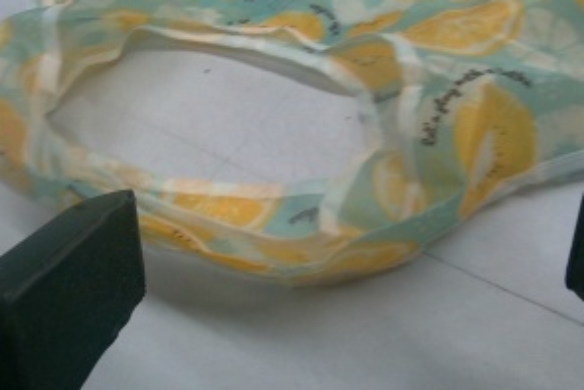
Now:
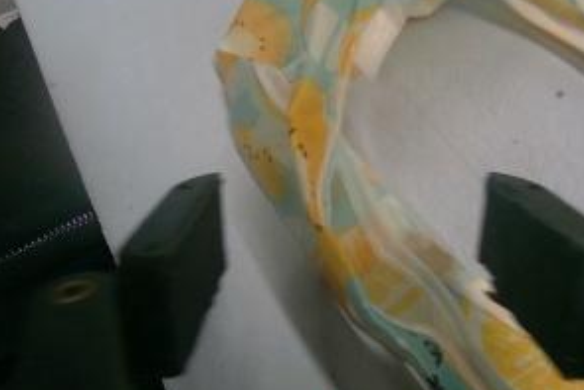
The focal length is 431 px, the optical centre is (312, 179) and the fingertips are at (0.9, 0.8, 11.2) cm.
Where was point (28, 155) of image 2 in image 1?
out of view
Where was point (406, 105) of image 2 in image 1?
[113, 112]
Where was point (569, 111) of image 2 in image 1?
[213, 77]
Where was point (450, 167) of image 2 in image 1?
[144, 133]
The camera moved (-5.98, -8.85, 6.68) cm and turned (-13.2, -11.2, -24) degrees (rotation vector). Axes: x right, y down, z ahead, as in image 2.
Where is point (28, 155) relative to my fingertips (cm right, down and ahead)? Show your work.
Same point in image 1: out of view, so can't triangulate
Estimated depth ≈ 18.6 cm
Right of the camera = (x - centre x) · depth / focal length = (28 - 312) · 18.6 / 431 = -12.3 cm
Down from the camera = (y - centre y) · depth / focal length = (155 - 179) · 18.6 / 431 = -1.0 cm
From the fingertips = (right, down, depth) - fingertips = (-12.3, -1.0, 18.6) - (0.9, 0.8, 11.2) = (-13.2, -1.8, 7.4) cm
Is that point where the fingertips would close? no
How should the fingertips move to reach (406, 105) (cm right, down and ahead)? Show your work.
Same point in image 1: (113, 112)
Lens distortion: small
With the camera's turn undone = (113, 112) rotated by (13.2, 11.2, 24) degrees = (259, -47)
Shift in y = -47 - 105 = -152 px
Pixels from centre = -47 - 179 = -226 px
Depth = (focal length · move down - pixels from centre · move ahead) / shift = (431 · (-8.85) - (-226) · 6.68) / (-152) = (-3814.35 - (-1509.68)) / (-152) = -2304.67 / (-152) = 15.2 cm
Right of the camera = (x - centre x) · depth / focal length = (406 - 312) · 15.2 / 431 = 3.3 cm
Down from the camera = (y - centre y) · depth / focal length = (105 - 179) · 15.2 / 431 = -2.6 cm
From the fingertips = (right, down, depth) - fingertips = (3.3, -2.6, 15.2) - (0.9, 0.8, 11.2) = (2.4, -3.4, 4.0) cm
Is that point where the fingertips would close? no
